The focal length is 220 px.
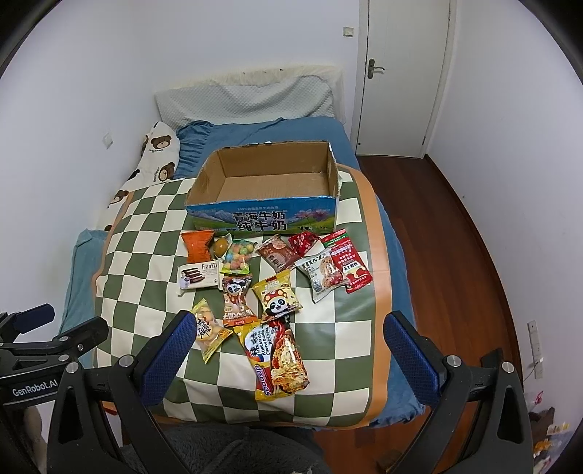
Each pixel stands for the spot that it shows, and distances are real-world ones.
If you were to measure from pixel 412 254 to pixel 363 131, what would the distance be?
4.053 ft

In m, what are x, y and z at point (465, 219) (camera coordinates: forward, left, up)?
(1.571, -1.611, 0.245)

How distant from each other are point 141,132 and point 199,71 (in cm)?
64.2

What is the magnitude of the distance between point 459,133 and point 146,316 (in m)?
2.41

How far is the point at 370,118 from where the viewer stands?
172.2cm

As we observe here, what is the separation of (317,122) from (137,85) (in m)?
1.43

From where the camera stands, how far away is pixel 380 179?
1.82m

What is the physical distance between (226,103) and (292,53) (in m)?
0.65

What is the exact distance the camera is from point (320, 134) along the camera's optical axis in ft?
4.68

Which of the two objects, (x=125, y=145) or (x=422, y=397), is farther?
(x=125, y=145)

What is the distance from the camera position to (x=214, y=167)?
1.967 feet

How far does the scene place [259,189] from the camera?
62.4 centimetres

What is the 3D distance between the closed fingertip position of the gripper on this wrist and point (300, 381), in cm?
31.4

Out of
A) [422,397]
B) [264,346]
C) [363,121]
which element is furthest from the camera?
[363,121]

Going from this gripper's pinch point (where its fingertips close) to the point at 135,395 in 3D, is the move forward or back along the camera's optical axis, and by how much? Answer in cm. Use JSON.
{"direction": "back", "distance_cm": 7.7}

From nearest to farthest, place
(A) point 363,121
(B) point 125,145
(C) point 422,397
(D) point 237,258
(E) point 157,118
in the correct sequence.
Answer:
(C) point 422,397, (D) point 237,258, (B) point 125,145, (E) point 157,118, (A) point 363,121

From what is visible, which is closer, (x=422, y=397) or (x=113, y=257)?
(x=422, y=397)

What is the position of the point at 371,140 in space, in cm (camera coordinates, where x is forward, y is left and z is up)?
(193.4, -81.4, 104.1)

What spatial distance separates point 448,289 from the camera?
122.9 cm

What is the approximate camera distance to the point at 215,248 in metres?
0.51

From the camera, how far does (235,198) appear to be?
2.003 ft

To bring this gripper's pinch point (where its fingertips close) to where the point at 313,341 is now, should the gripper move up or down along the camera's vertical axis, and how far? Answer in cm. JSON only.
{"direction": "down", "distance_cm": 14.9}

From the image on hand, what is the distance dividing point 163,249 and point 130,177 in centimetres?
102.0

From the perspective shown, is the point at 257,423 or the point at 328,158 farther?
the point at 328,158

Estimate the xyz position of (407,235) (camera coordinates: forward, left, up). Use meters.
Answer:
(1.486, -0.874, 0.080)

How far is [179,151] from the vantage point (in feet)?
4.49

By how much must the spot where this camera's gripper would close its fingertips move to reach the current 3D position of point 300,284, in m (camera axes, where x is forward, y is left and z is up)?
(0.337, -0.023, -0.042)
